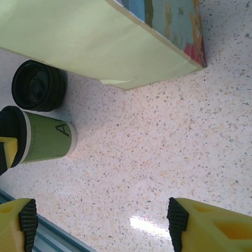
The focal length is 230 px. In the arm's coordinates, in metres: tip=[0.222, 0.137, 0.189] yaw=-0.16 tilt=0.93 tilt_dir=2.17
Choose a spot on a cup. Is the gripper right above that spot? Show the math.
Cup: pixel (44, 139)
Where the gripper would land: (224, 180)
Gap right in the picture ≈ -0.216 m
Gap up in the picture ≈ 0.054 m
Picture right, in the arm's axes = (cos(yaw), sin(yaw)) = (cos(-0.16), sin(-0.16)) = (0.987, -0.159)
Picture up, in the arm's axes = (-sin(yaw), cos(yaw)) = (0.159, 0.987)
Move = gap right * picture right + gap up * picture up = -0.216 * (0.987, -0.159) + 0.054 * (0.159, 0.987) = (-0.205, 0.088) m
New position = tip + move = (0.222, 0.137) + (-0.205, 0.088) = (0.017, 0.225) m
Distance to move = sqrt((-0.205)^2 + 0.088^2) = 0.223 m
Lined up (within 0.02 m)? 0.223 >= 0.02, so no
